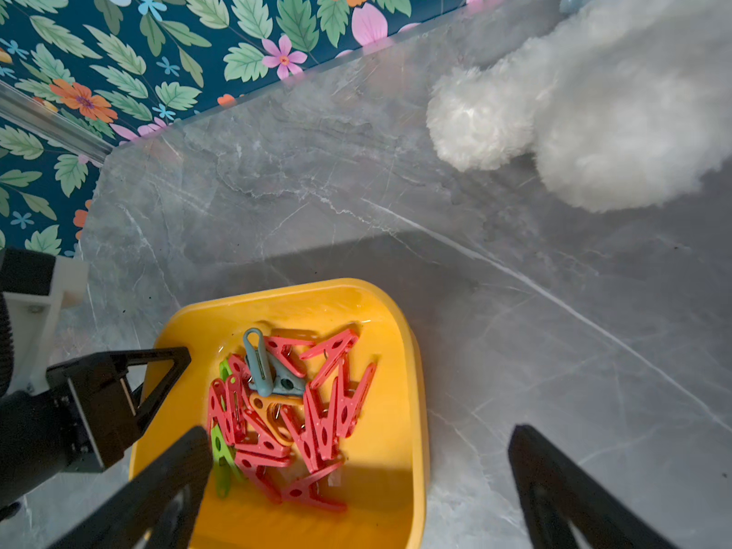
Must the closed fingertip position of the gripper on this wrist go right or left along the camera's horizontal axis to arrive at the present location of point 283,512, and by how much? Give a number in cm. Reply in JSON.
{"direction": "left", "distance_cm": 5.7}

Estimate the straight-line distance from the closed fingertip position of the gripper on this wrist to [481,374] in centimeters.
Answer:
15.6

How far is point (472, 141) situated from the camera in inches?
8.04

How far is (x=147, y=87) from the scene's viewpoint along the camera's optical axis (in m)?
0.44

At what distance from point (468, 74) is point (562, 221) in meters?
0.12

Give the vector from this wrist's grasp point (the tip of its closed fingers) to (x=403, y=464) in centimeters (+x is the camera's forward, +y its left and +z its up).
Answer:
(12.9, -3.1, -7.8)

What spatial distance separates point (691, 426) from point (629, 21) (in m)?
0.21

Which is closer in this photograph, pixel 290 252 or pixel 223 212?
pixel 290 252

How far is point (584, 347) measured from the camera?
8.10 inches

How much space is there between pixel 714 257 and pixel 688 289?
0.02 m

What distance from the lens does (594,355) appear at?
203mm

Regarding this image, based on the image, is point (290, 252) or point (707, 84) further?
point (290, 252)

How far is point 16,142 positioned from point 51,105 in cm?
8.3

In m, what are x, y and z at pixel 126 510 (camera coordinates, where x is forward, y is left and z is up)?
(0.067, 0.053, -0.049)

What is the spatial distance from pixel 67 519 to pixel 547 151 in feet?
1.93

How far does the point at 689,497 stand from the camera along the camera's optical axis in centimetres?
17.2

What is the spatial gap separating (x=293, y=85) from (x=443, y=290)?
0.33 metres

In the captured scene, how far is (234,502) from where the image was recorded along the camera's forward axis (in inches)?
9.32

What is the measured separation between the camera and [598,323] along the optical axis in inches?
8.11

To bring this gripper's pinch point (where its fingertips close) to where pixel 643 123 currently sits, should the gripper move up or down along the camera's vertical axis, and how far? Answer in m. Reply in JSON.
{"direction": "up", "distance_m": 0.099}

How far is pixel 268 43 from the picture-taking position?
1.214ft

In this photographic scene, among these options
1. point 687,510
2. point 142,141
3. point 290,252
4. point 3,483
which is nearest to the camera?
point 3,483

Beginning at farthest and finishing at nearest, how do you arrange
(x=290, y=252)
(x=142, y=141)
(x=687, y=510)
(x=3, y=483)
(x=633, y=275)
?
(x=142, y=141)
(x=290, y=252)
(x=633, y=275)
(x=687, y=510)
(x=3, y=483)

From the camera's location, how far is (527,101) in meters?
0.18

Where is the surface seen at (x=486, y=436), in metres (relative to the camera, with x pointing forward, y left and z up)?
(0.214, -0.081, -0.102)

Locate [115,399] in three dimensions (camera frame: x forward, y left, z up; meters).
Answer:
(0.194, 0.164, -0.076)

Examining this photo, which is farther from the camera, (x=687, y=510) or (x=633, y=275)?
(x=633, y=275)
